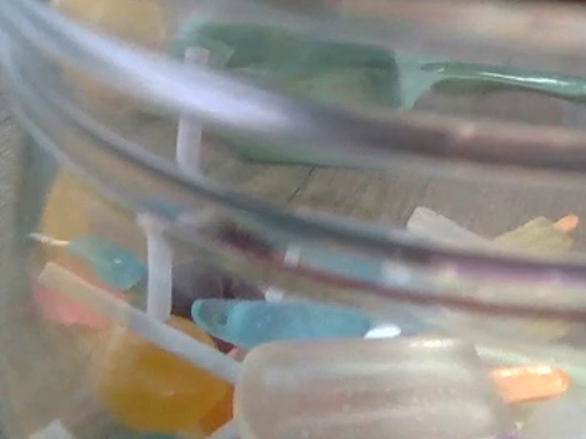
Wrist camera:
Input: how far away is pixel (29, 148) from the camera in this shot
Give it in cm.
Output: ~23.9 cm
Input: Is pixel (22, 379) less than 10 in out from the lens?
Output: yes
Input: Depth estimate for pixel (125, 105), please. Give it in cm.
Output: ~22.1 cm
